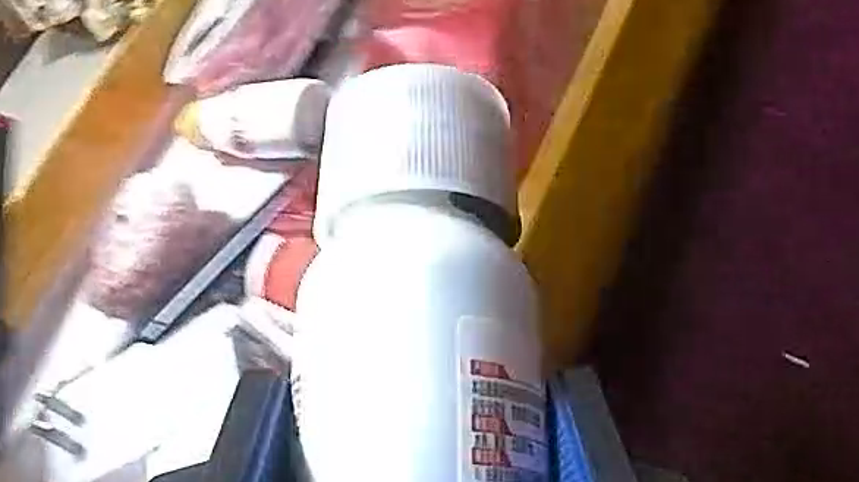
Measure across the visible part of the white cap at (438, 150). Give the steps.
True size ~ 2.8 cm
Opposite edges: (323, 152), (512, 149)
Apparent size = sqrt((512 - 323)**2 + (152 - 149)**2) = 189 px
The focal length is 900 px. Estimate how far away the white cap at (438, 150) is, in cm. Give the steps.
Depth = focal length * true size / apparent size = 900 * 2.8 / 189 = 13.3 cm
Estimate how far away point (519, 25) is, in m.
0.242
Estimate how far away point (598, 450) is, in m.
0.098
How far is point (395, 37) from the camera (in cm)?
25.9
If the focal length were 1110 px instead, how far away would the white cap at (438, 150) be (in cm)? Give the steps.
Depth = focal length * true size / apparent size = 1110 * 2.8 / 189 = 16.4 cm
